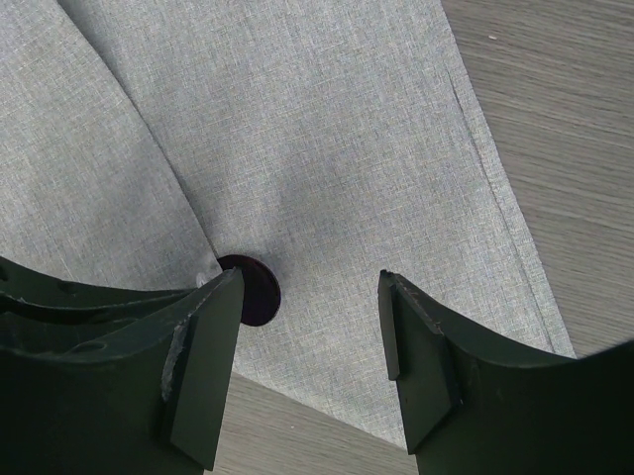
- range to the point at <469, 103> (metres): 0.222
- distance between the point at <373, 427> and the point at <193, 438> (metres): 0.180
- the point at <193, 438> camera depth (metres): 0.094
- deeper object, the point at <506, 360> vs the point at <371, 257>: point at <371, 257>
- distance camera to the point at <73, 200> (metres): 0.249
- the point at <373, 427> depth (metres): 0.246
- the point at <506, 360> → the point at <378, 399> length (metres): 0.194
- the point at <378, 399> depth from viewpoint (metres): 0.243
